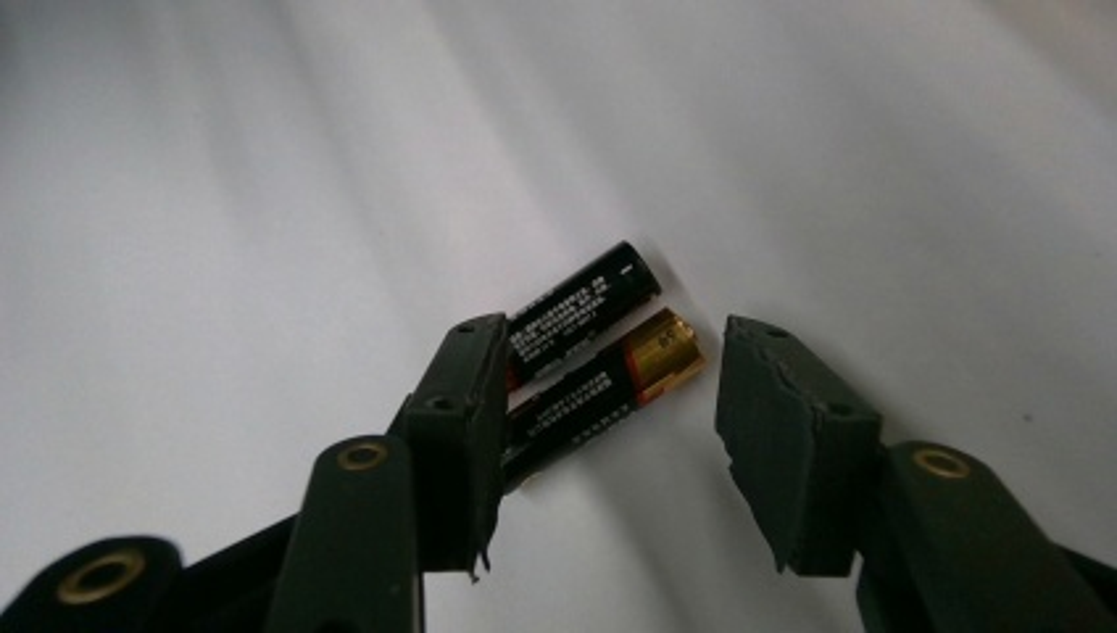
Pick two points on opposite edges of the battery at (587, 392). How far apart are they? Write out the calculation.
Physical size ≈ 1.3 cm
Endpoints: (572, 369), (610, 427)
Size in the image = sqrt((610 - 572)^2 + (427 - 369)^2) = 69 px
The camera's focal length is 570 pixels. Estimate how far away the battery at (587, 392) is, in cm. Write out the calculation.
Depth = focal length * physical size / size in the image = 570 * 1.3 / 69 = 10.7 cm
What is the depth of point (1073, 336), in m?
0.10
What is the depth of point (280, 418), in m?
0.14
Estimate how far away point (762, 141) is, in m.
0.13
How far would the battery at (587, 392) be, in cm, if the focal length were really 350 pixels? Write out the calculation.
Depth = focal length * physical size / size in the image = 350 * 1.3 / 69 = 6.6 cm
